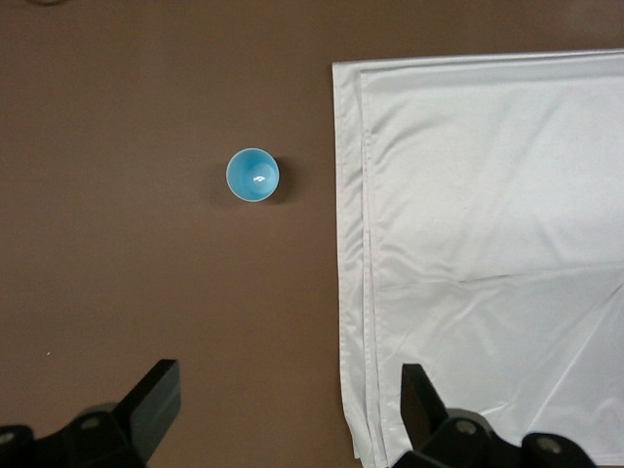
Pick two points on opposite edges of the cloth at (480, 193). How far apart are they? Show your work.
Real span ≈ 60.3 cm
Endpoints: (478, 55), (484, 414)
Span in the image = sqrt((484 - 478)^2 + (414 - 55)^2) = 359 px
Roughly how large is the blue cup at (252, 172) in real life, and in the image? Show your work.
Real span ≈ 8.2 cm
Endpoints: (252, 148), (252, 201)
Span in the image = 201 - 148 = 53 px
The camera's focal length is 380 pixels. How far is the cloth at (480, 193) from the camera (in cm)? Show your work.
Depth = focal length * real span / span in the image = 380 * 60.3 / 359 = 63.8 cm
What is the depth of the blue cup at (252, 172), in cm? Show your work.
Depth = focal length * real span / span in the image = 380 * 8.2 / 53 = 58.8 cm
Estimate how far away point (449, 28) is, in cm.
60.0
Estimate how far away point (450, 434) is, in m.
0.102
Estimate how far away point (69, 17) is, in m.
0.606
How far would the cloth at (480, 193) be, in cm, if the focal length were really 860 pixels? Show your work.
Depth = focal length * real span / span in the image = 860 * 60.3 / 359 = 144.5 cm
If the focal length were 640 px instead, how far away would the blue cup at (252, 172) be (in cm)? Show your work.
Depth = focal length * real span / span in the image = 640 * 8.2 / 53 = 99.0 cm
